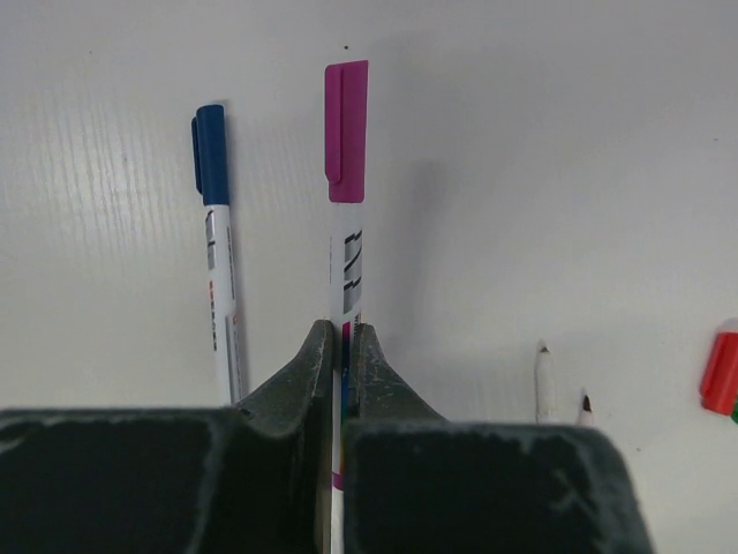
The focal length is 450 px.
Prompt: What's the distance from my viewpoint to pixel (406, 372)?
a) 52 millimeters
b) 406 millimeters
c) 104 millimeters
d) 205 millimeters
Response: d

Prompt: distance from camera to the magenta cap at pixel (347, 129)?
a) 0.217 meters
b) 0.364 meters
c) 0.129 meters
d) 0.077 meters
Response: c

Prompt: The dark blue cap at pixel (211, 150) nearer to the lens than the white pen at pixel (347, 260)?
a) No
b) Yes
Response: a

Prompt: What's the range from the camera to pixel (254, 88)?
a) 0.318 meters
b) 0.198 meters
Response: b

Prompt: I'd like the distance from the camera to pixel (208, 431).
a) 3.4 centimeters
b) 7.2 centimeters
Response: a

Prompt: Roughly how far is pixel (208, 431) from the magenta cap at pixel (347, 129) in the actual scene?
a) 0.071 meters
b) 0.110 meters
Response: b

